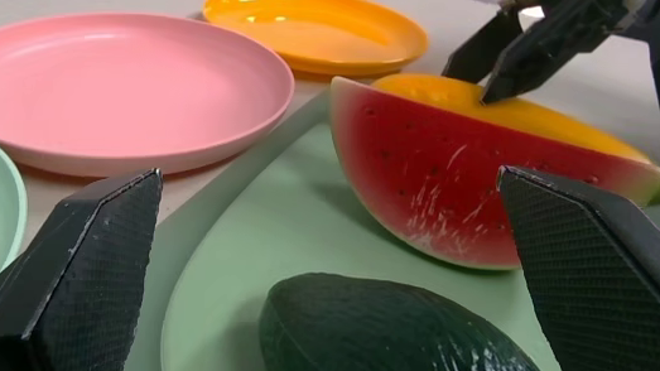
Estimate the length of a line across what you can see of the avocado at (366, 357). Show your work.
Real span: about 5.9 cm
Edge pixels: (264, 357), (528, 357)
Span in the image = 528 - 264 = 264 px
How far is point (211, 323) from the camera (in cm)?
15.9
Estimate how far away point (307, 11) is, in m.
0.49
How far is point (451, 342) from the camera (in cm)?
9.4
